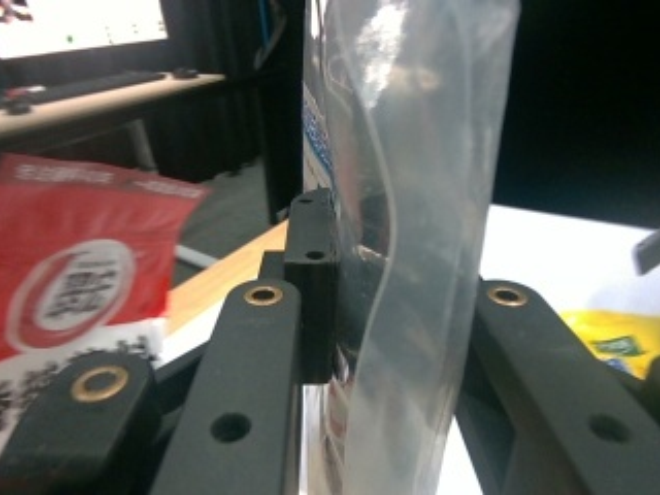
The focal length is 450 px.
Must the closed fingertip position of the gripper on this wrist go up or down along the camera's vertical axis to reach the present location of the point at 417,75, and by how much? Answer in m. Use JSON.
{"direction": "up", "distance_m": 0.018}

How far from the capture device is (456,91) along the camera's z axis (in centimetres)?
5.9

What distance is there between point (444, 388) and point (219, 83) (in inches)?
57.97

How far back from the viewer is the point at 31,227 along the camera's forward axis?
19.3 centimetres

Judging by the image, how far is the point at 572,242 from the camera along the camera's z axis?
0.523m

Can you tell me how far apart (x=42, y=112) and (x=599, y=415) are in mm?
1374

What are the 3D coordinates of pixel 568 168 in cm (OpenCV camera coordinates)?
(33.2, -11.1, 61.8)

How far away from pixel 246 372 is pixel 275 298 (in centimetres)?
1.9

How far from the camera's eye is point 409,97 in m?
0.061

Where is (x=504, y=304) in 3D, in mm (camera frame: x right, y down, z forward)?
(29, 10, 75)

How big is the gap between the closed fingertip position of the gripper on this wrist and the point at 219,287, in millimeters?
439

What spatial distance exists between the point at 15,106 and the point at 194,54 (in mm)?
911

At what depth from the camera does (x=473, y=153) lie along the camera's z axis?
61mm

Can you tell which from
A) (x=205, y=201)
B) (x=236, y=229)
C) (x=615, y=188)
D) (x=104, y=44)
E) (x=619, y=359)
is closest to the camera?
(x=619, y=359)

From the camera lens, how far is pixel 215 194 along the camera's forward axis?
8.112 feet

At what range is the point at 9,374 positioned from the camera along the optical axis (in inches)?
8.39

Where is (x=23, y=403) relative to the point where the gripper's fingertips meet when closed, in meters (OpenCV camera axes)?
(-0.161, 0.084, 0.119)

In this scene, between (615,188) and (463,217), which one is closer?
(463,217)

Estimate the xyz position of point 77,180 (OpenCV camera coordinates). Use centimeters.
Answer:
(-11.3, -3.0, 20.0)

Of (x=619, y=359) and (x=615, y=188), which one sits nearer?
(x=619, y=359)

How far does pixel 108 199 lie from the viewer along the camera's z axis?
0.224m

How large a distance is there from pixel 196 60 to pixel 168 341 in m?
1.781

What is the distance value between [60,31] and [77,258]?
158.8 cm

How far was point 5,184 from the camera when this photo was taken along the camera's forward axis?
171 mm

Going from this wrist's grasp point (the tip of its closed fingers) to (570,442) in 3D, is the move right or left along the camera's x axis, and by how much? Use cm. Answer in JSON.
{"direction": "right", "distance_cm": 2.1}

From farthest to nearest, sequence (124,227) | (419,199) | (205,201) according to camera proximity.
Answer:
(205,201), (124,227), (419,199)

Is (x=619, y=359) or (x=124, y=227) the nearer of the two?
(x=124, y=227)
